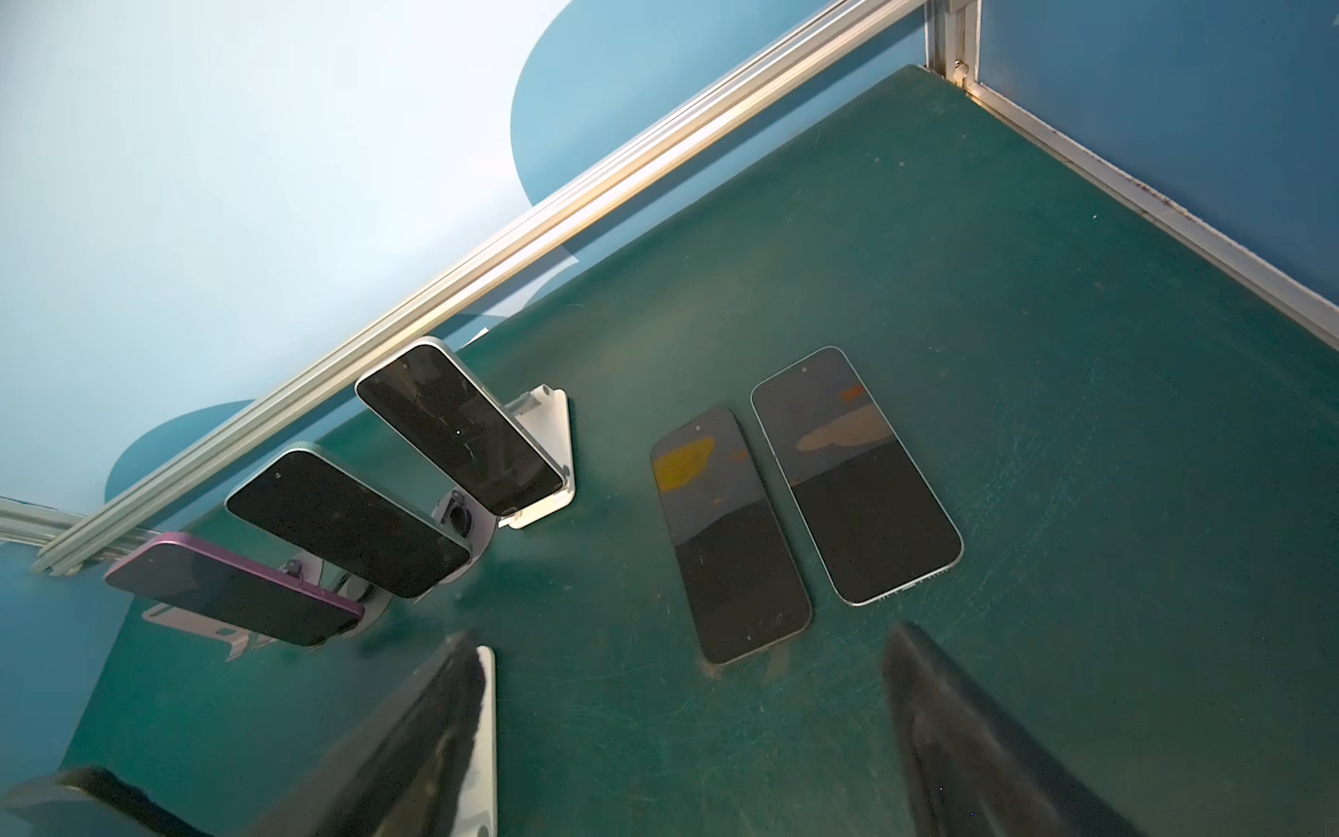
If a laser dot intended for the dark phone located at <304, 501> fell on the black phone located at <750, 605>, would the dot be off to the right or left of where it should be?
Right
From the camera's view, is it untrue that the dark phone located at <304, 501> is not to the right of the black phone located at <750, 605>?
No
